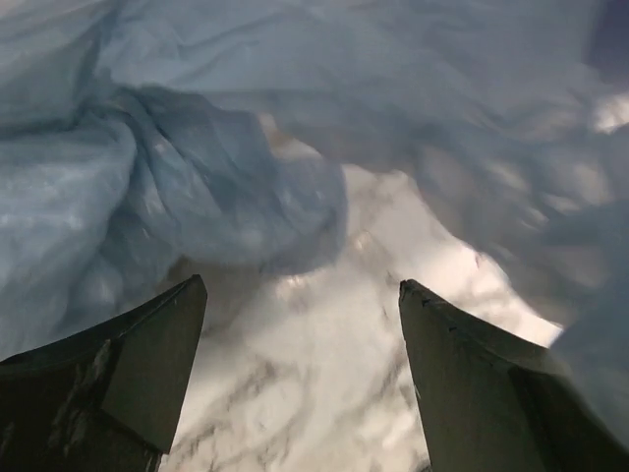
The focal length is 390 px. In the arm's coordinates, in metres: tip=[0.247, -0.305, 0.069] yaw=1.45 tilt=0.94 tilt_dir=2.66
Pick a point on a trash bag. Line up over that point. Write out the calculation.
Trash bag: pixel (147, 169)
Spot straight below the gripper: (260, 276)
Error right in the image ≈ -0.053 m
Error up in the image ≈ 0.050 m
Image right, in the arm's axes = (cos(yaw), sin(yaw)) = (cos(1.45), sin(1.45)) = (0.121, 0.993)
Image up, in the arm's axes = (-sin(yaw), cos(yaw)) = (-0.993, 0.121)
Move = error right * image right + error up * image up = -0.053 * (0.121, 0.993) + 0.050 * (-0.993, 0.121) = (-0.056, -0.047) m
Target = tip + move = (0.247, -0.305) + (-0.056, -0.047) = (0.191, -0.352) m
Length of the move = sqrt((-0.056)^2 + (-0.047)^2) = 0.073 m
Lined up before moving (within 0.02 m)? 0.073 >= 0.02, so no
